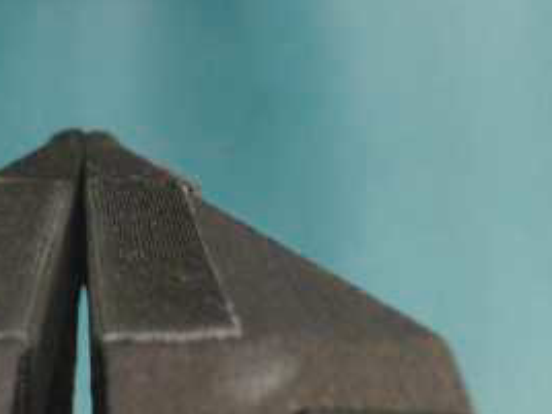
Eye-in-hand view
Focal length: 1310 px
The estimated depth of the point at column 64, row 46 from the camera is 246 millimeters.
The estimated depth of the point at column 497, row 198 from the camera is 248 millimeters.
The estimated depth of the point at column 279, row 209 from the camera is 245 millimeters.
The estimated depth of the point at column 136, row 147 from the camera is 244 millimeters.
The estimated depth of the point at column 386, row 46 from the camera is 250 millimeters.
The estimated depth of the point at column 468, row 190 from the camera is 248 millimeters.
